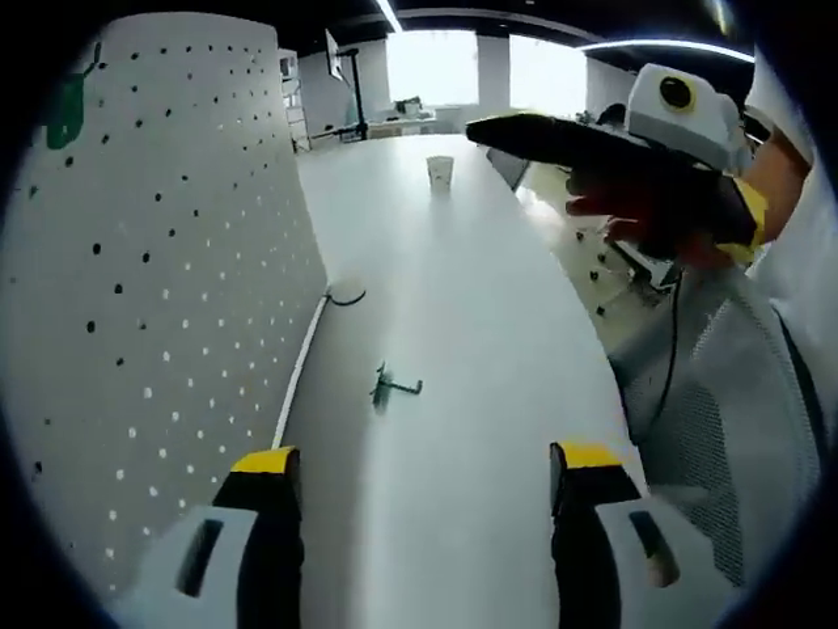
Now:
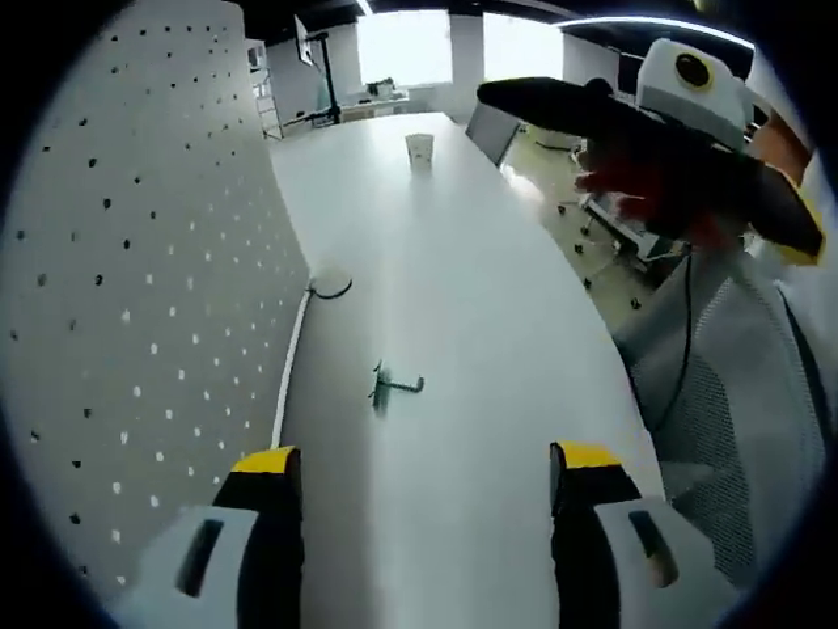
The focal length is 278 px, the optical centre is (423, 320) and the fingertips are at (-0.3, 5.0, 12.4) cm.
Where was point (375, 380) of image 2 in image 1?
[377, 379]
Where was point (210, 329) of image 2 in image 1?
[221, 341]
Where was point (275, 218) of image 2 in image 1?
[300, 228]
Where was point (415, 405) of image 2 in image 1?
[417, 407]
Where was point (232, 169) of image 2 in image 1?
[263, 181]
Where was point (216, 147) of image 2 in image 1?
[251, 159]
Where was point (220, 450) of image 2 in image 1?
[221, 453]
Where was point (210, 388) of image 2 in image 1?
[216, 397]
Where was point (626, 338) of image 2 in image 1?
[621, 358]
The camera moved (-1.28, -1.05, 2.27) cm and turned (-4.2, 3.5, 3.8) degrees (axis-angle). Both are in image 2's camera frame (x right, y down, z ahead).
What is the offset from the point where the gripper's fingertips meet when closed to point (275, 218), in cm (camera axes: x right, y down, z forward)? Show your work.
Same point in image 1: (300, 228)
Lens distortion: too large to triangulate
Depth by eye ≈ 24.6 cm
Right of the camera ≈ -15.4 cm
Down from the camera ≈ -10.6 cm
From the fingertips = (right, down, depth) − fingertips = (-15.4, -10.6, 24.6) − (-0.3, 5.0, 12.4) = (-15.1, -15.6, 12.2) cm
Between the fingers? no
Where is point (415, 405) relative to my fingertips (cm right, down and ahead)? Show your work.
Same point in image 1: (417, 407)
Lens distortion: small
Without the rotation = (417, 407) rotated by (4.2, -3.5, -3.8) degrees = (405, 386)
Disparity in y = 386 − 405 = -19 px
Pixels from centre = 386 − 320 = 66 px
Depth = (focal length × move down − pixels from centre × move ahead) / disparity = (278 × (-1.05) − 66 × 2.27) / (-19) = (-291.9 − 149.82) / (-19) = -441.72 / (-19) = 23.2 cm
Right of the camera ≈ -0.7 cm
Down from the camera ≈ 7.4 cm
From the fingertips = (right, down, depth) − fingertips = (-0.7, 7.4, 23.2) − (-0.3, 5.0, 12.4) = (-0.4, 2.4, 10.8) cm
Between the fingers? no
